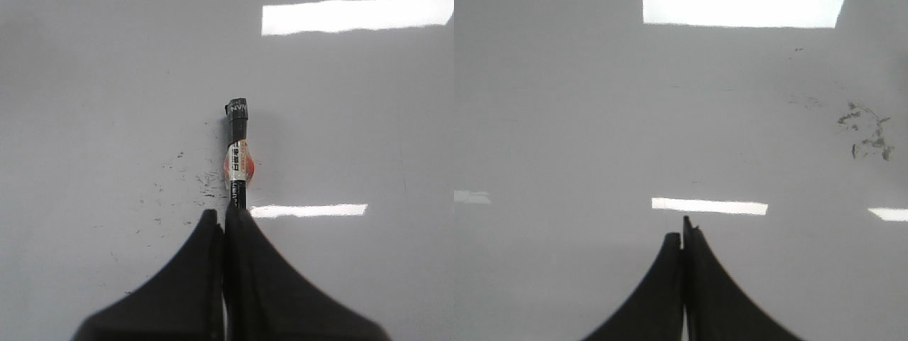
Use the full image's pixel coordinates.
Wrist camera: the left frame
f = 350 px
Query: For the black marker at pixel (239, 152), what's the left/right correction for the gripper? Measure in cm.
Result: right: 1.4 cm
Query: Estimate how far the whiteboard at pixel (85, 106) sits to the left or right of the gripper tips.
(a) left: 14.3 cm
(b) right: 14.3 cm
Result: (a) left: 14.3 cm
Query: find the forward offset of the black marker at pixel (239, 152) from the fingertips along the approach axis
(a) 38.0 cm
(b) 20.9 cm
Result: (b) 20.9 cm
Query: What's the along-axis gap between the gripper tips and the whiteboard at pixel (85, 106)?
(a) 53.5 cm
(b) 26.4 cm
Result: (b) 26.4 cm
